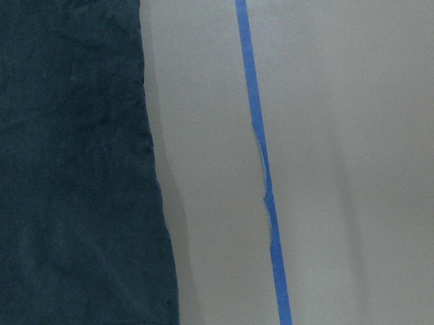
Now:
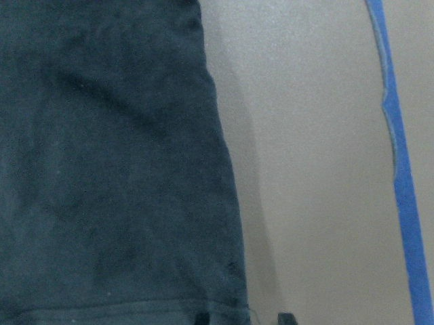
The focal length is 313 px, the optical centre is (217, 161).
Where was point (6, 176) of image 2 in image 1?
[27, 247]
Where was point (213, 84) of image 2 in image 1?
[160, 191]
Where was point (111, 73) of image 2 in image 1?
[95, 180]
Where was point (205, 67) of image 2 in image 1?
[154, 177]
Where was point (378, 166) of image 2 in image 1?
[260, 238]
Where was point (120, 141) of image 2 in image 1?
[101, 224]
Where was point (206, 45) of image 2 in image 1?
[155, 161]
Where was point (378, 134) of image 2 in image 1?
[260, 218]
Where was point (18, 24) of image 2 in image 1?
[33, 145]
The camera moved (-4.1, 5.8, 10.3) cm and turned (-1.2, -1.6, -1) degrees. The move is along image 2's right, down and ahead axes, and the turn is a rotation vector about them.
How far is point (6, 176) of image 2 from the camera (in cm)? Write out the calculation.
Match in image 1: (27, 247)
Lens distortion: small
Corrected for the turn = (27, 247) rotated by (1.2, 1.6, 1) degrees = (38, 235)
Shift in y = 235 − 176 = 59 px
Pixels from centre = 235 − 161 = 74 px
Depth = (focal length × move down − pixels from centre × move ahead) ÷ shift = (313 × 5.8 − 74 × 10.3) ÷ 59 = (1815.4 − 762.2) ÷ 59 = 1053.2 ÷ 59 = 17.9 cm
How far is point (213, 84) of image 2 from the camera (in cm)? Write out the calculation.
Match in image 1: (160, 191)
Lens distortion: small
Corrected for the turn = (160, 191) rotated by (1.2, 1.6, 1) degrees = (169, 183)
Shift in y = 183 − 84 = 99 px
Pixels from centre = 183 − 161 = 22 px
Depth = (focal length × move down − pixels from centre × move ahead) ÷ shift = (313 × 5.8 − 22 × 10.3) ÷ 99 = (1815.4 − 226.6) ÷ 99 = 1588.8 ÷ 99 = 16.0 cm
